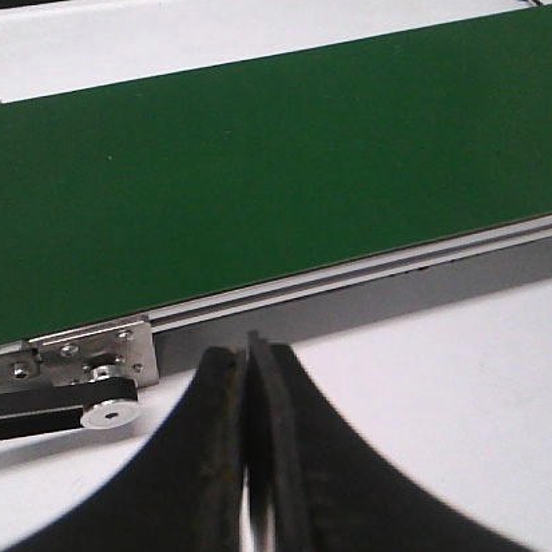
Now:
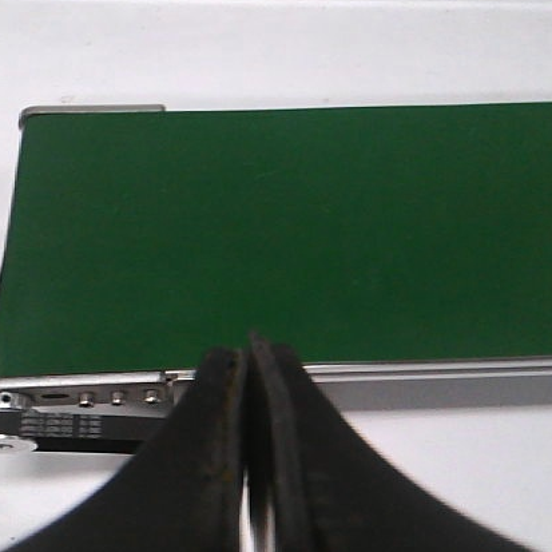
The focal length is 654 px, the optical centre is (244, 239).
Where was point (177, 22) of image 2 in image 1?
[17, 37]
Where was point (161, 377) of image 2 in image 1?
[23, 346]
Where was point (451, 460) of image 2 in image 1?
[344, 383]
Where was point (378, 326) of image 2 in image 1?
[241, 257]
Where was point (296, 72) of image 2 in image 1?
[142, 65]
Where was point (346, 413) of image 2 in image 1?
hidden
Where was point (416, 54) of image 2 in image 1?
[254, 32]
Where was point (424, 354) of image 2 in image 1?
[288, 273]
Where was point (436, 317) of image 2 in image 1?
[294, 239]
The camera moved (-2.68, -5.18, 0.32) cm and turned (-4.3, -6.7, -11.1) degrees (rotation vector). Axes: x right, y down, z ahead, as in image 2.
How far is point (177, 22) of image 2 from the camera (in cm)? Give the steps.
In image 1: (17, 37)
Lens distortion: small
With the camera's turn undone = (17, 37) rotated by (4.3, 6.7, 11.1) degrees = (141, -44)
Shift in y = -44 − 22 = -66 px
Pixels from centre = -44 − 239 = -283 px
Depth = (focal length × move down − pixels from centre × move ahead) ÷ shift = (654 × (-5.18) − (-283) × 0.32) ÷ (-66) = (-3387.72 − (-90.56)) ÷ (-66) = -3297.16 ÷ (-66) = 50.0 cm
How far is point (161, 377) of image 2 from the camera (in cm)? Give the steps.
In image 1: (23, 346)
Lens distortion: small
With the camera's turn undone = (23, 346) rotated by (4.3, 6.7, 11.1) degrees = (95, 258)
Shift in y = 258 − 377 = -119 px
Pixels from centre = 258 − 239 = 19 px
Depth = (focal length × move down − pixels from centre × move ahead) ÷ shift = (654 × (-5.18) − 19 × 0.32) ÷ (-119) = (-3387.72 − 6.08) ÷ (-119) = -3393.8 ÷ (-119) = 28.5 cm
